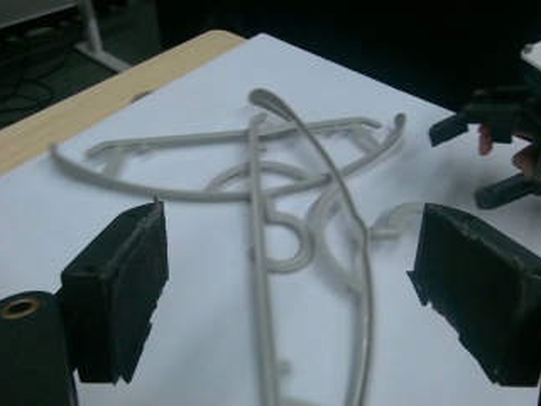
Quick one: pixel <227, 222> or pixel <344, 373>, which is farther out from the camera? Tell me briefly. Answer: Pixel <227, 222>, it's more distant.
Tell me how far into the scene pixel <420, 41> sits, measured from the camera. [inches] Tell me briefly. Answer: Roughly 32.8 inches.
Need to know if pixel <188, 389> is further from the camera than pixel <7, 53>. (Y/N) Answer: N
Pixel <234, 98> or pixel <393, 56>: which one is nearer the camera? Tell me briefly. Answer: Pixel <234, 98>.
